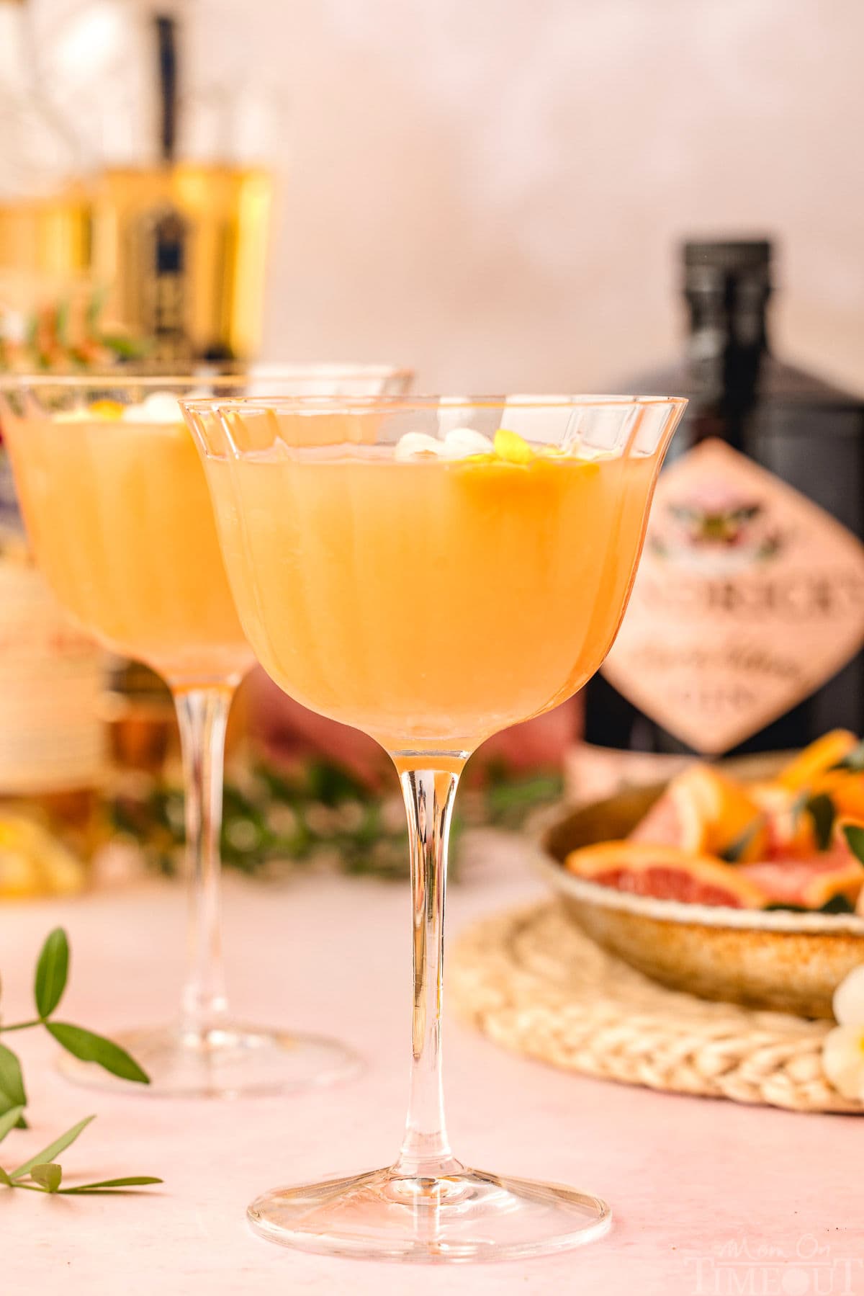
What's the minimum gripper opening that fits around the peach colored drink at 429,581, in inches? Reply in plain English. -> In reality, the peach colored drink at 429,581 is 3.1 in wide.
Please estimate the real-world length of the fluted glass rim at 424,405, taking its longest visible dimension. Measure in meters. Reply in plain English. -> The estimate for the length of the fluted glass rim at 424,405 is 0.100 m.
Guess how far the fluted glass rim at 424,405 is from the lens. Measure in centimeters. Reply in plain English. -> The z-distance from the camera to the fluted glass rim at 424,405 is 57.7 cm.
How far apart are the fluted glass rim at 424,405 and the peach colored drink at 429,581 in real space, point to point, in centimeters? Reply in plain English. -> The peach colored drink at 429,581 lies at a distance from the fluted glass rim at 424,405 of about 3.5 cm.
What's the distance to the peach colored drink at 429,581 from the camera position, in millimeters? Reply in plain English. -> The distance from the camera to the peach colored drink at 429,581 is 581 mm.
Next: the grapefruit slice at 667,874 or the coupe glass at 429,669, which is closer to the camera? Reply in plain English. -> Out of the grapefruit slice at 667,874 and the coupe glass at 429,669, closest to the camera is the coupe glass.
